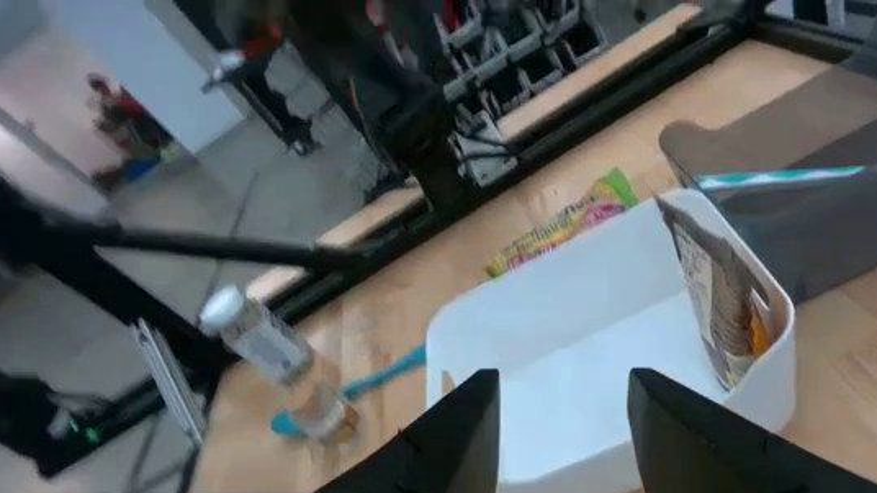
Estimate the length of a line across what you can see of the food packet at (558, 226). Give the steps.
Actual size: about 14.9 cm
Edges: (486, 270), (629, 184)
Size in pixels = sqrt((629 - 486)^2 + (270 - 184)^2) = 167 px
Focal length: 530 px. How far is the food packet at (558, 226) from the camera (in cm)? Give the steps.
Depth = focal length * actual size / size in pixels = 530 * 14.9 / 167 = 47.3 cm
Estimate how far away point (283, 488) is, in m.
0.445
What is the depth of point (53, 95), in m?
4.068
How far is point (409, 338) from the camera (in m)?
0.501
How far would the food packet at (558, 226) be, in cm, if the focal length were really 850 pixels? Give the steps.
Depth = focal length * actual size / size in pixels = 850 * 14.9 / 167 = 75.8 cm
